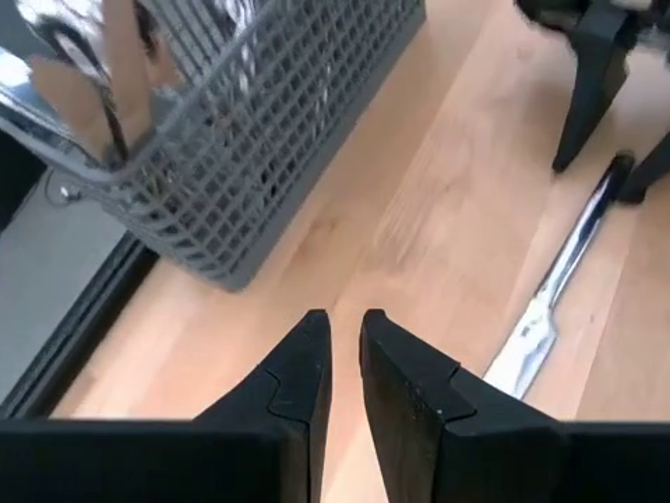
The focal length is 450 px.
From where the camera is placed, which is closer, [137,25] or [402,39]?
[137,25]

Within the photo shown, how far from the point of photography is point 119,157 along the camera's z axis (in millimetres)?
221

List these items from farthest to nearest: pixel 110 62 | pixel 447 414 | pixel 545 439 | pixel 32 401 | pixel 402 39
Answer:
pixel 402 39 > pixel 32 401 > pixel 110 62 > pixel 447 414 > pixel 545 439

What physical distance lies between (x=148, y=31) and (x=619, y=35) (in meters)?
0.242

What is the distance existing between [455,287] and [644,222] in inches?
4.24

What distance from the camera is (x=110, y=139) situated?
0.217 meters

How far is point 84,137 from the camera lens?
0.210 metres

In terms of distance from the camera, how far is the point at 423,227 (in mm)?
303

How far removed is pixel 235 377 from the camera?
0.939ft

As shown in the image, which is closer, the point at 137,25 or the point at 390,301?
the point at 137,25

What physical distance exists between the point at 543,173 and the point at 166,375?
282mm

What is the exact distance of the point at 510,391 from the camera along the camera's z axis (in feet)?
0.774

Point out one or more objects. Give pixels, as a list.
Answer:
- mesh basket (233, 154)

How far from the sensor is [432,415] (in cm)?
6.6

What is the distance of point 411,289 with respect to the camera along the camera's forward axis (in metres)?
0.282

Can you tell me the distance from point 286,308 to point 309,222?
2.70 inches

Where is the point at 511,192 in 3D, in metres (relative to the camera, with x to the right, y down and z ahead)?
(0.112, -0.038, 0.297)

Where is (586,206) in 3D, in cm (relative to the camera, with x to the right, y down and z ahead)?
(14.7, -2.7, 27.4)
